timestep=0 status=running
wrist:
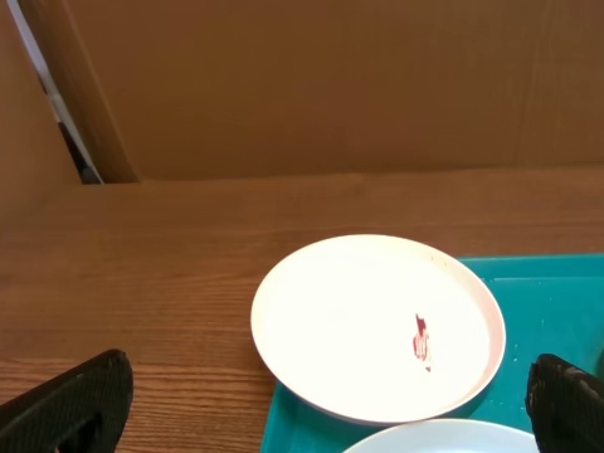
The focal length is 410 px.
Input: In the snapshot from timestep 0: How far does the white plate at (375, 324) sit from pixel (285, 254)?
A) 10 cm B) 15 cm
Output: B) 15 cm
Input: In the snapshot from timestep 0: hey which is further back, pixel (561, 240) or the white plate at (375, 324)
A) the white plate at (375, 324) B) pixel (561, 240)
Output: B) pixel (561, 240)
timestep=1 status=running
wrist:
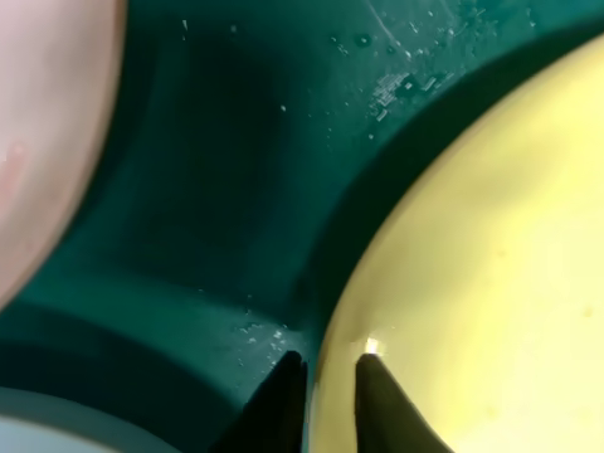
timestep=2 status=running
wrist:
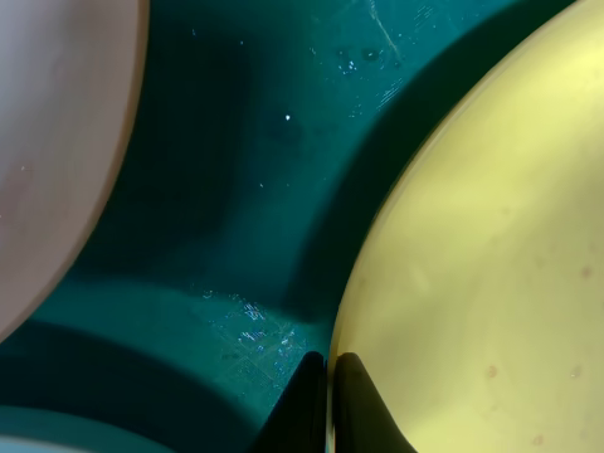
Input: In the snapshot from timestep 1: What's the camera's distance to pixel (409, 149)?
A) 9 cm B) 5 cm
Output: A) 9 cm
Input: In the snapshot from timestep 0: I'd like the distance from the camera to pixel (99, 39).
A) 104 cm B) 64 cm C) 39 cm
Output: B) 64 cm
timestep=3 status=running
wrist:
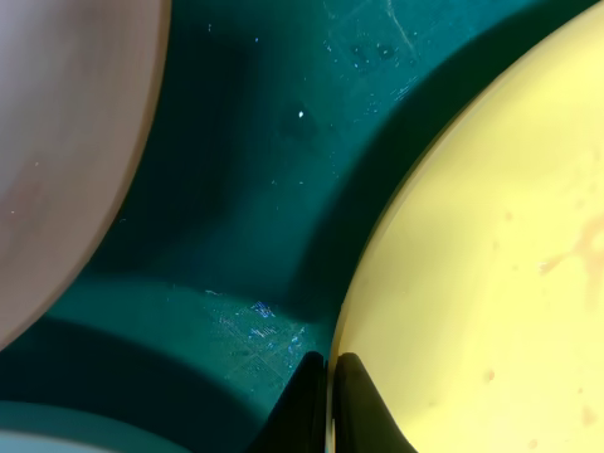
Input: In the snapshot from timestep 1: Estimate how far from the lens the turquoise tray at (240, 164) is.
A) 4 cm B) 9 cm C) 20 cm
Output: B) 9 cm
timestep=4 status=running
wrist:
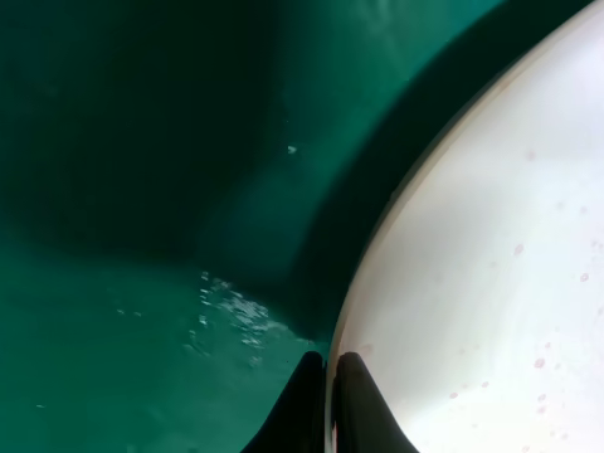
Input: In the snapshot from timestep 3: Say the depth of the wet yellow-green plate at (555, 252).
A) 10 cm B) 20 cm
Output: A) 10 cm
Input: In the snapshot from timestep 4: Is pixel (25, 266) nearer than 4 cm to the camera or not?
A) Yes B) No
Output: B) No
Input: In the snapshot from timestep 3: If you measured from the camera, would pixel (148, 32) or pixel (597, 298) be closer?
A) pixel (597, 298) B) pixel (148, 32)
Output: B) pixel (148, 32)
